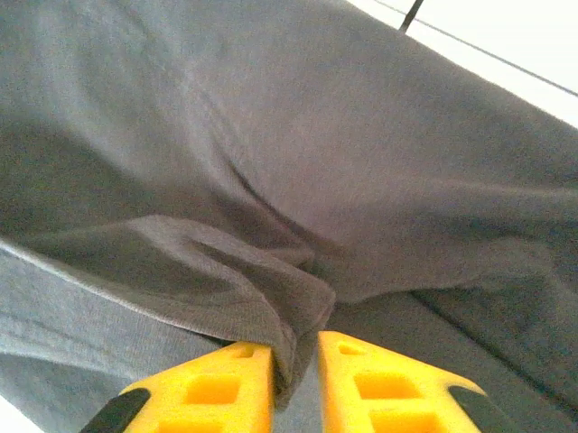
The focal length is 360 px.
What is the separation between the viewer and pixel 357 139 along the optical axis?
0.149 meters

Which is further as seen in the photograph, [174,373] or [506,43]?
[506,43]

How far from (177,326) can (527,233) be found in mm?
139

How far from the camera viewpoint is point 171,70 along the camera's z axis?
156 mm

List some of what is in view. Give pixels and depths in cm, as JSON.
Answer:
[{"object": "dark t-shirt", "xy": [361, 136], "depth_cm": 15.0}]

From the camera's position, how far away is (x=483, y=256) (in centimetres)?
14.1

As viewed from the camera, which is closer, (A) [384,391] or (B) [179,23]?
(A) [384,391]

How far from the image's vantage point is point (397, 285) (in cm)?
13.9

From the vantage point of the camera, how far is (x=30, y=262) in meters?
0.125

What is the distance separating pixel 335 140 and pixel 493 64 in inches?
3.71

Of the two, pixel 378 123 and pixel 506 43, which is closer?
pixel 378 123

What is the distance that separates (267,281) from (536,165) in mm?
125

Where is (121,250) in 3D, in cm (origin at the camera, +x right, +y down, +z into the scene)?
(-6.4, 1.1, 13.5)

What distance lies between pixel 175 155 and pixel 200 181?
17mm

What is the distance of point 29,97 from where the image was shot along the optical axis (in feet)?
0.519

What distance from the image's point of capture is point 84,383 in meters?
0.139

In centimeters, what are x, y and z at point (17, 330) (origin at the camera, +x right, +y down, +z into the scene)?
(-9.5, 3.9, 12.4)

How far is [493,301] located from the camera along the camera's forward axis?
0.143 m
